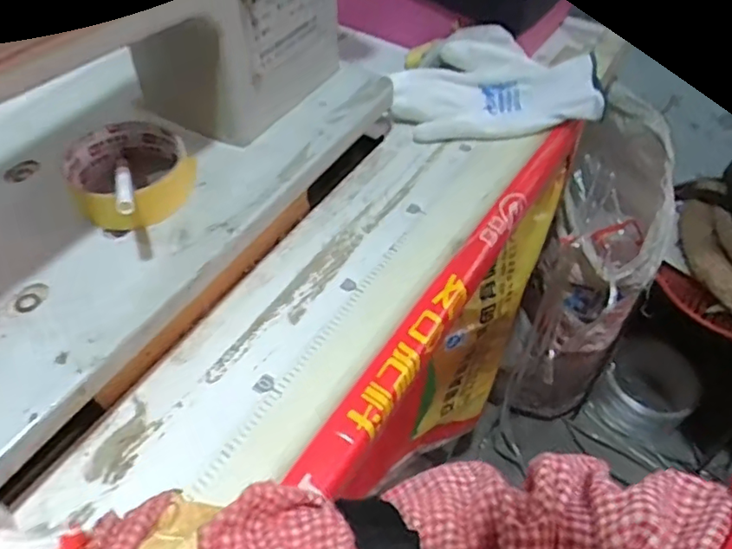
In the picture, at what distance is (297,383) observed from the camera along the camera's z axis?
15.10 inches

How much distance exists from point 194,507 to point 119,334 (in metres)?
0.15

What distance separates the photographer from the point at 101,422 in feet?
1.19

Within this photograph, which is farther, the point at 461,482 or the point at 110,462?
the point at 110,462

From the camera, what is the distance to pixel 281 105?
480mm

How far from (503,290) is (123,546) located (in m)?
0.57

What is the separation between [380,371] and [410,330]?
4.1 cm

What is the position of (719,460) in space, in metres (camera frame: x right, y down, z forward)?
(0.664, 0.349, 1.108)

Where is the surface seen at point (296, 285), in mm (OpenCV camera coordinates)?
(-52, 8, 441)

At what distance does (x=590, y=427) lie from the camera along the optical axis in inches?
48.46

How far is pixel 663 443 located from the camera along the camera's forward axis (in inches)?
47.36

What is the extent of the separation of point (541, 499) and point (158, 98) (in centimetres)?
42.3

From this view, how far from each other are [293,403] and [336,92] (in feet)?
0.90

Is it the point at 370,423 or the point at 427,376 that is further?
the point at 427,376

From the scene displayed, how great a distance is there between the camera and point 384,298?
43.4 cm

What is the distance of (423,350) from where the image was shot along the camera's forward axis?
0.41 meters

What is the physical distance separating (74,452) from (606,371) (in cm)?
107.1

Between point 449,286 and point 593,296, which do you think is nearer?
point 449,286

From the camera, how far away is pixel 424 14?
67.6 centimetres

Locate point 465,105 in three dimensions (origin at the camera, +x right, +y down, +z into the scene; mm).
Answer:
(96, -163, 567)

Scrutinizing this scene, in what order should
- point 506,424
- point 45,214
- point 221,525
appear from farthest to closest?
point 506,424 → point 45,214 → point 221,525

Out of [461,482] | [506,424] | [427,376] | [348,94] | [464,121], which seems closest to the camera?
[461,482]

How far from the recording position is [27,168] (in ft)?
1.42
